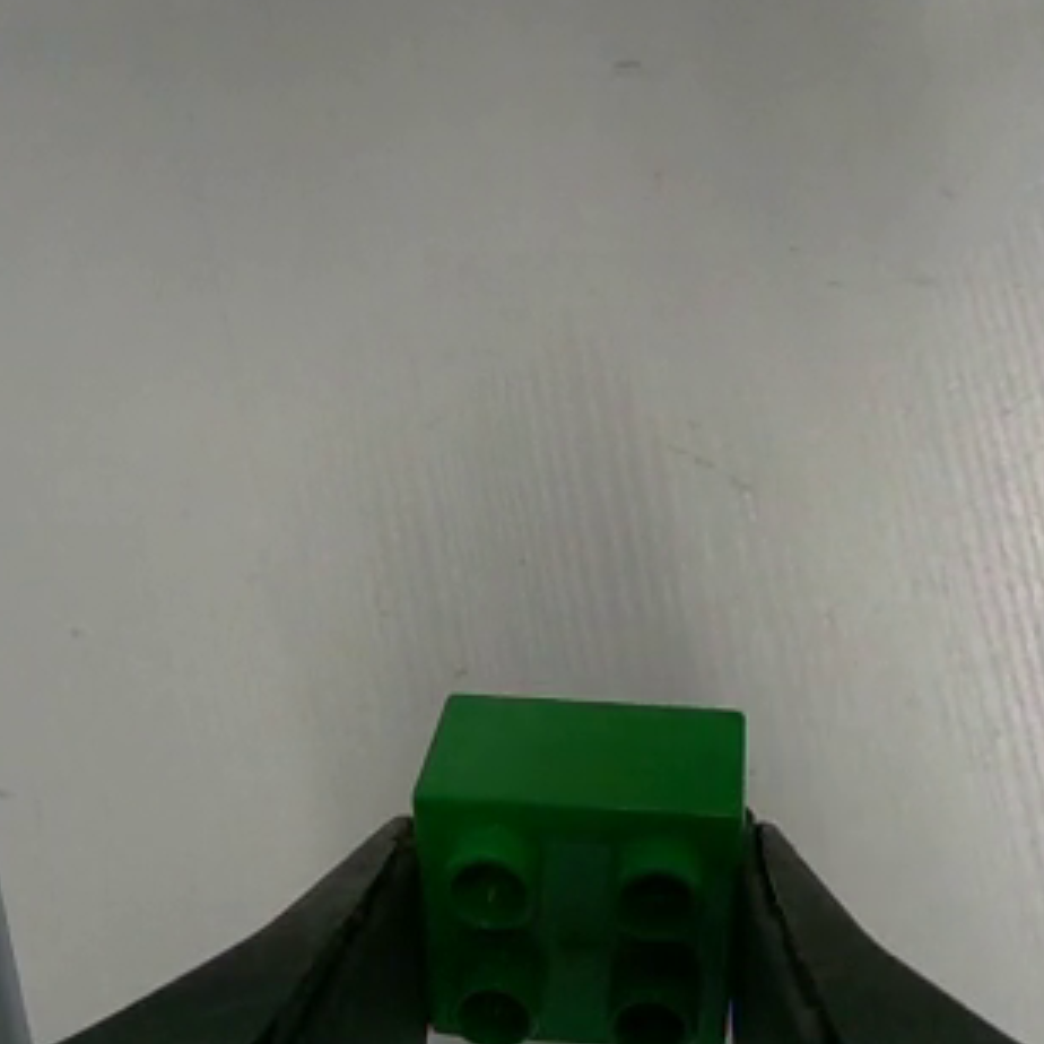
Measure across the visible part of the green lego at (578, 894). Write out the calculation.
Real span ≈ 3.5 cm
Edge pixels: (570, 1041), (589, 702)
Span in pixels = sqrt((589 - 570)^2 + (1041 - 702)^2) = 340 px
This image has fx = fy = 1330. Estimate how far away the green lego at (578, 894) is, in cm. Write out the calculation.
Depth = focal length * real span / span in pixels = 1330 * 3.5 / 340 = 13.7 cm
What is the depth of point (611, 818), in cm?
12.5
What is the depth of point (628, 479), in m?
0.306
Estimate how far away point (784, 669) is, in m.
0.300
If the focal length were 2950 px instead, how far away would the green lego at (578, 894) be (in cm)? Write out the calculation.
Depth = focal length * real span / span in pixels = 2950 * 3.5 / 340 = 30.4 cm
